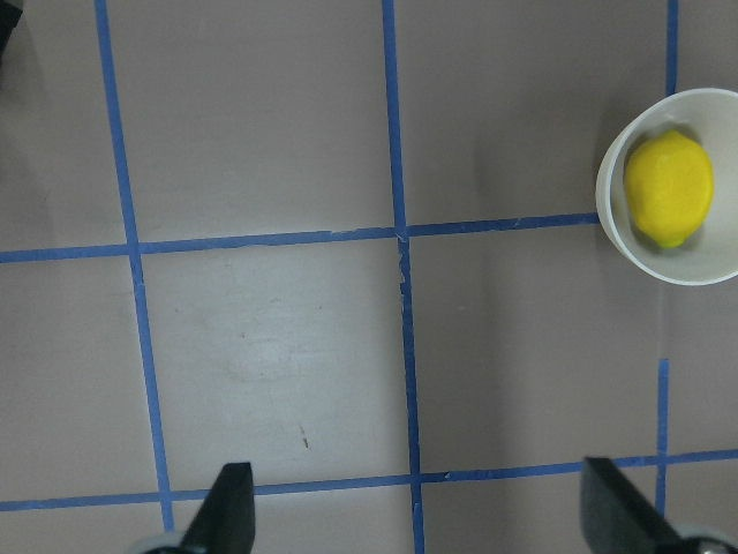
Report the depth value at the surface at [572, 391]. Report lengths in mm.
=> It's about 504 mm away.
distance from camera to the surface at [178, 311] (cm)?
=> Approximately 48.2 cm.
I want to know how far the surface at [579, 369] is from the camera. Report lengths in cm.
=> Roughly 50.1 cm from the viewpoint.
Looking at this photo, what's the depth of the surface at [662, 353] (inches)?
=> Around 19.7 in.
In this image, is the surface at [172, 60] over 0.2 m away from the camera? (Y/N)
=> Y
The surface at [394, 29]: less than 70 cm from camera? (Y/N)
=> Y
